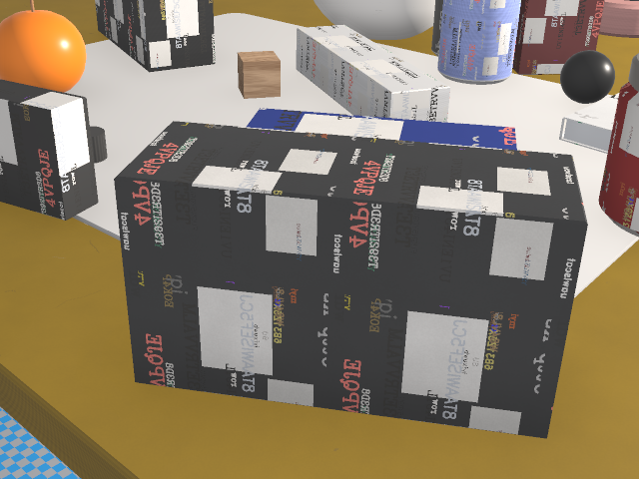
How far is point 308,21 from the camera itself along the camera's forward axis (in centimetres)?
93.4

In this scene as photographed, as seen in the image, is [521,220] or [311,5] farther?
[311,5]

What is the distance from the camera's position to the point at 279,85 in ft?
2.224

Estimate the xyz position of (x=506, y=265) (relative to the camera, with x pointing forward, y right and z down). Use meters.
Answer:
(0.291, 0.066, 0.009)

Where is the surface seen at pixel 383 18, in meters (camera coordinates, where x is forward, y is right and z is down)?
(0.810, 0.063, -0.216)

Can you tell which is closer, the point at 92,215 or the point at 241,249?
the point at 241,249

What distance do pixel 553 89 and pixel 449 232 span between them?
1.549ft

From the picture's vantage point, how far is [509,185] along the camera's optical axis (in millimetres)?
304

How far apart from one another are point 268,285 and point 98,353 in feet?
0.329

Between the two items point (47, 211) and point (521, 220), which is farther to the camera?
point (47, 211)

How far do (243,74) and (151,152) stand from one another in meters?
0.356

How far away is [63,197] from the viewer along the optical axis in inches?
18.38

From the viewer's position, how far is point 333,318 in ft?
1.032

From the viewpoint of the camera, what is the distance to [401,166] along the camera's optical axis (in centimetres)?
31.8

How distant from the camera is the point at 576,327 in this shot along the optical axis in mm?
392

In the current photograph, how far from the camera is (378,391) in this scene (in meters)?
0.326

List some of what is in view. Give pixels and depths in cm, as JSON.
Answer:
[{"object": "box", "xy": [352, 272], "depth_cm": 30.4}, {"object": "ball", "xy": [587, 77], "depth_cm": 65.5}]

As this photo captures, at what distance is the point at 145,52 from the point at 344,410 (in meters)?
0.490
